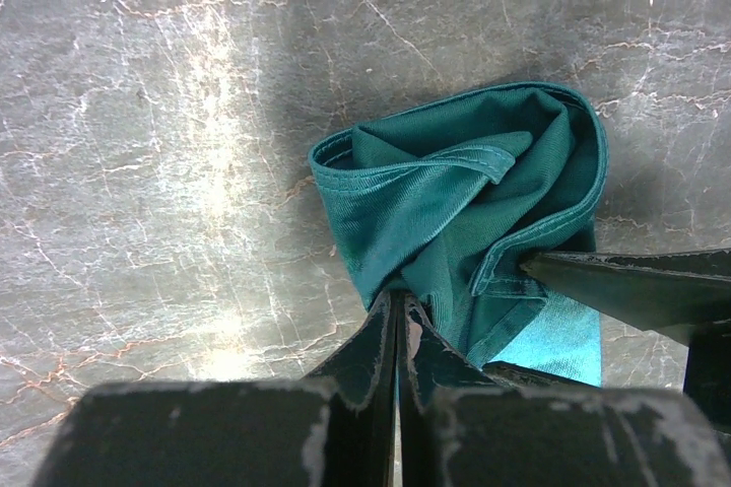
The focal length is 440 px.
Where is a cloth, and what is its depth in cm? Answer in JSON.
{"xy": [460, 182], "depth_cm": 12.9}
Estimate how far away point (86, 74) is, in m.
0.114
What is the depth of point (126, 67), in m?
0.115
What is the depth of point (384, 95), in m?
0.134
